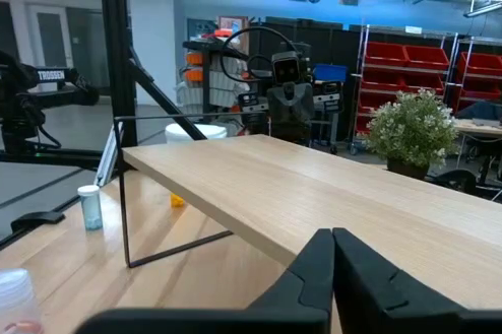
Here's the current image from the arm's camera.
Based on this wrist cam shot, is the bottle seen at [10, 310] left of where the TCP is now?
Yes
Is the gripper going to be short of the bottle seen at [10, 310] even after moving 2 inches in the direction it points?
Yes
From the camera's perspective on the wrist, up or down to point at the bottle seen at [10, 310]?
In the picture, down.
